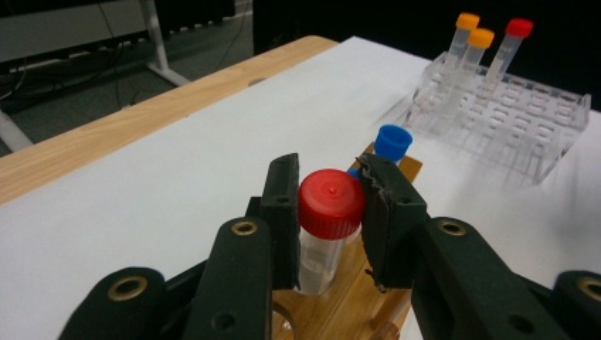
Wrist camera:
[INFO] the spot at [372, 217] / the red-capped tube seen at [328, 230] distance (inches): 0.5
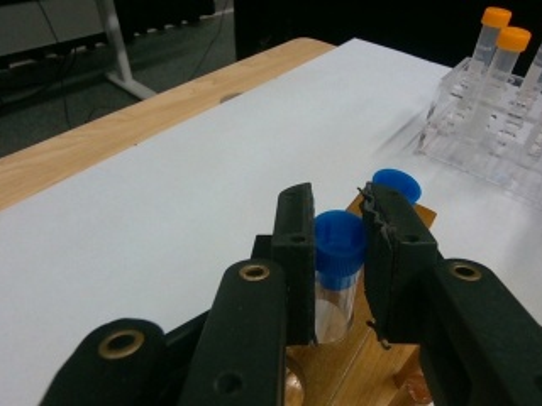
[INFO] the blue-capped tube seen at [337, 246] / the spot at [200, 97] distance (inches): 15.7
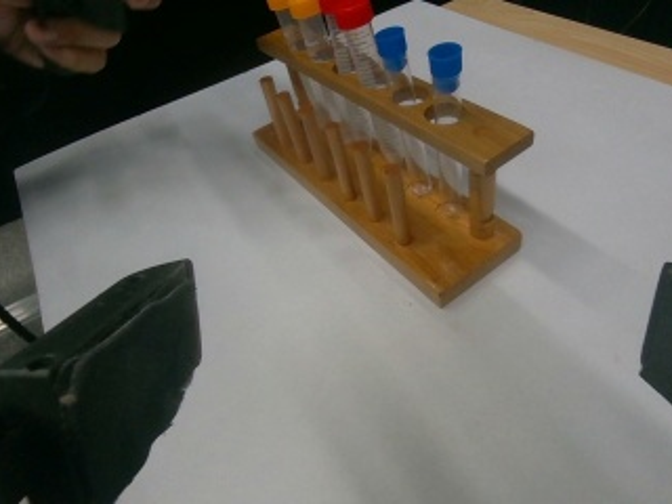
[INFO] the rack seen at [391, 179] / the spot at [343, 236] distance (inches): 3.2
